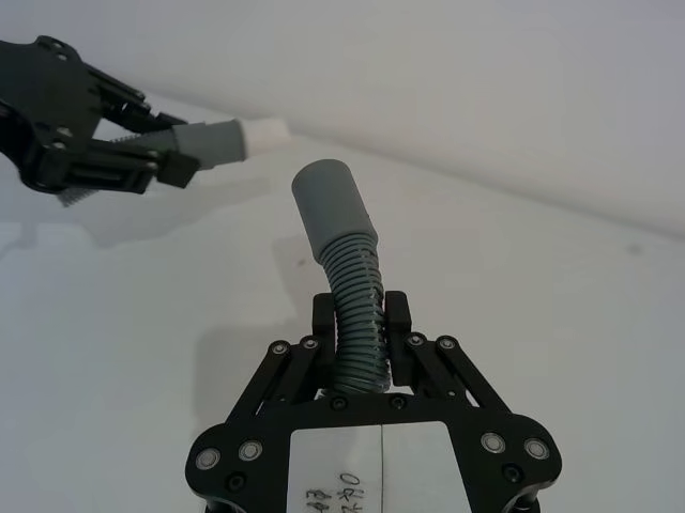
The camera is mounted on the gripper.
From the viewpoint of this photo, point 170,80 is 45 cm away.
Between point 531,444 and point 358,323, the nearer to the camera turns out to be point 531,444.
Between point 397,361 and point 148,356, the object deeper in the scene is point 148,356.
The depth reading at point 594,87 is 32 cm.
